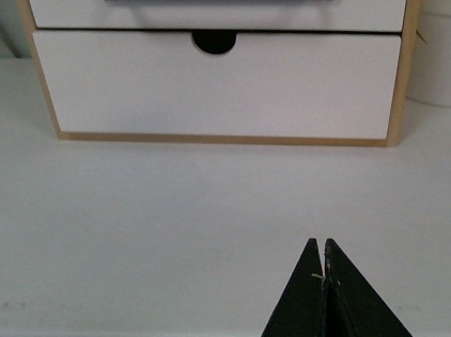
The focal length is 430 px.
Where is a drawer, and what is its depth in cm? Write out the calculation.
Pixel: (323, 86)
Opposite edges: (47, 83), (392, 86)
Size in pixels = √((392 - 47)² + (86 - 83)²) = 345 px
Actual size ≈ 32.4 cm
Depth = focal length × actual size / size in pixels = 430 × 32.4 / 345 = 40.4 cm
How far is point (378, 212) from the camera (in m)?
0.343
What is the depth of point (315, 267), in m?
0.087
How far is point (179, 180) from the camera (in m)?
0.379
